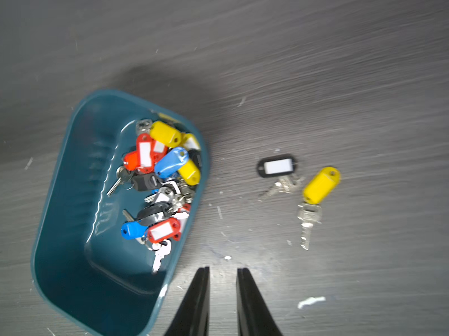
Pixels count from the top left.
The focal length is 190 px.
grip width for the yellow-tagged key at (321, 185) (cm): 2.4
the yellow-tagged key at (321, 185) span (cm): 5.1
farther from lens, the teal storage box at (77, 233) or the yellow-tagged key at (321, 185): teal storage box
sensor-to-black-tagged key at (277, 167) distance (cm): 23.2
